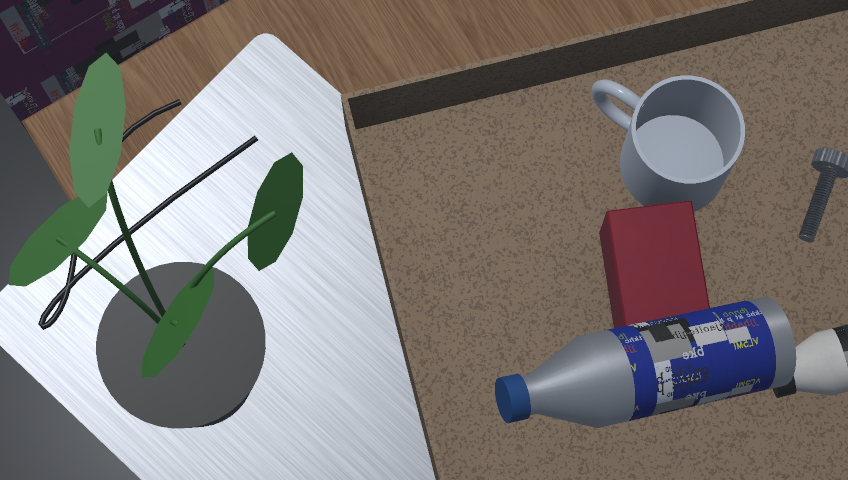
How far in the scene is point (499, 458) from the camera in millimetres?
1303

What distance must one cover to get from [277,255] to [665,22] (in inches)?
14.35

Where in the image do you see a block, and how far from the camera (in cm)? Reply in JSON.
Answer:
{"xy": [652, 262], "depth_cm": 127.4}

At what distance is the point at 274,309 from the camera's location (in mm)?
1333

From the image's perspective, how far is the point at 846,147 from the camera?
135.9 centimetres

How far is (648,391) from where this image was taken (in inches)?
47.01

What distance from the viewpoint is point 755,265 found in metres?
1.337

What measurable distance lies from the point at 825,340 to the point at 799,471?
0.315ft

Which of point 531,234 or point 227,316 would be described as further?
point 531,234

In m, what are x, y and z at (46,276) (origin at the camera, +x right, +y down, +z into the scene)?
(-0.272, 0.026, 1.340)

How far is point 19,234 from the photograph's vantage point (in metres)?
2.045

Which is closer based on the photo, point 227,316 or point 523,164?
point 227,316

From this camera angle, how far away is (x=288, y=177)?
1078mm

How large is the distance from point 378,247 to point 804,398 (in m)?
0.319

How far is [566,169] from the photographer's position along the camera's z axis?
1.356 m

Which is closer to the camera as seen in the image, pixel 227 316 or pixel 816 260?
pixel 227 316

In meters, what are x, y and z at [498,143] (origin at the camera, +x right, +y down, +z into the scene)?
(0.055, -0.071, 1.361)

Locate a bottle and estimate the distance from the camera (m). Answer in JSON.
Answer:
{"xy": [657, 366], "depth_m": 1.195}

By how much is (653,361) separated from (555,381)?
0.213 feet
